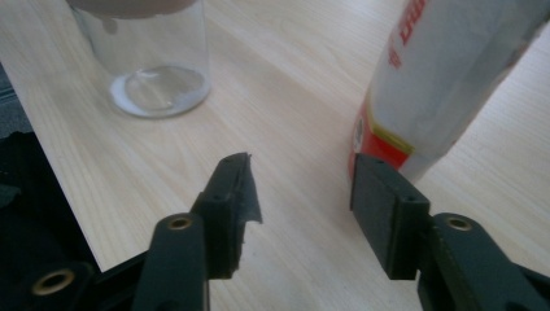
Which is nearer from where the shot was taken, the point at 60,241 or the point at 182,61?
the point at 182,61

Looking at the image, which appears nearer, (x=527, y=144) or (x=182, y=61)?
(x=182, y=61)

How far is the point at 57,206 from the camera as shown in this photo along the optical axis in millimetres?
278

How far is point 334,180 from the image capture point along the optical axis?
186 mm

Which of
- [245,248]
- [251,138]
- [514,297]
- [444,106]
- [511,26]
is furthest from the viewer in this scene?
[251,138]

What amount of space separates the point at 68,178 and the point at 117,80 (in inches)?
2.75

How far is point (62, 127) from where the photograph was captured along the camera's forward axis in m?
0.198

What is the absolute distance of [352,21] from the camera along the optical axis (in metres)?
0.339

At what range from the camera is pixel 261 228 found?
0.528 feet

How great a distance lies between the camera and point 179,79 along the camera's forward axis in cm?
19.7

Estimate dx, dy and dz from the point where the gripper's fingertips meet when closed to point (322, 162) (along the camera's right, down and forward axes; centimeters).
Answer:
(2.4, -0.2, 8.3)

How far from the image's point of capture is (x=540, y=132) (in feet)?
0.771

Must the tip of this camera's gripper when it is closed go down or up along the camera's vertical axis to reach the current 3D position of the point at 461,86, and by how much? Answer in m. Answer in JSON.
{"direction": "up", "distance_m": 0.031}

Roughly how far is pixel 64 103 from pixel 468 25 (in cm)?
25.4

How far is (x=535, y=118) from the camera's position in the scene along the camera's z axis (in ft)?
0.810

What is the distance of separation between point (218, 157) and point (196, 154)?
1.5 centimetres

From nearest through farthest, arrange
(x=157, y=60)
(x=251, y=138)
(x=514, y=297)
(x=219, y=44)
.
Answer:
(x=514, y=297)
(x=157, y=60)
(x=251, y=138)
(x=219, y=44)

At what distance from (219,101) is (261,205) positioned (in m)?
0.100

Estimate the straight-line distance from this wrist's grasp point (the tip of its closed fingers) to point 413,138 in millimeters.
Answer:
50

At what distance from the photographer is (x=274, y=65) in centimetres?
26.7

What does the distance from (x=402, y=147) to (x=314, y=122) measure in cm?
10.4

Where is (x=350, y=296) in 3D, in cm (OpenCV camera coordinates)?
(3.8, 7.1, 14.1)

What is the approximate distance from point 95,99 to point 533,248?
31.4 centimetres

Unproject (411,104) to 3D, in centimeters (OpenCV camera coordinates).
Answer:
(5.4, -2.0, 11.1)

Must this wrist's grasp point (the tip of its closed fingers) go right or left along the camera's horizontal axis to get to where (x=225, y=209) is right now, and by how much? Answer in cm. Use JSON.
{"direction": "left", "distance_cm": 2.1}

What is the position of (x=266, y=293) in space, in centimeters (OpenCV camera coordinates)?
(-0.4, 6.9, 13.9)

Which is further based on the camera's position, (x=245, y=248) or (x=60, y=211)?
(x=60, y=211)
